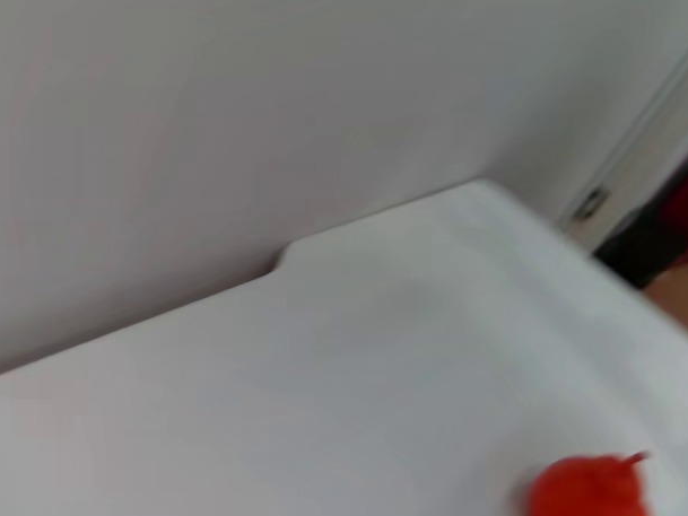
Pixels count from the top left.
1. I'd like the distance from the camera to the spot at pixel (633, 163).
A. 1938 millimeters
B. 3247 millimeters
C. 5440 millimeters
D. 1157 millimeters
D
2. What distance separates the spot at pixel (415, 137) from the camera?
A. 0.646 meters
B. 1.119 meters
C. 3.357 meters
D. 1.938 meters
A
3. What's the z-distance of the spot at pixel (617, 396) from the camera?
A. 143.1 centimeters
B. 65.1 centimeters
B
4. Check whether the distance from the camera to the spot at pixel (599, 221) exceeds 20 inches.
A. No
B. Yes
B
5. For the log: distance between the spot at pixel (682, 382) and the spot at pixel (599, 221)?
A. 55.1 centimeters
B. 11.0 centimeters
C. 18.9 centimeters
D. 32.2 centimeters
A
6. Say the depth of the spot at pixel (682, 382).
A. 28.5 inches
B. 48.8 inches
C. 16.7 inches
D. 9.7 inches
A
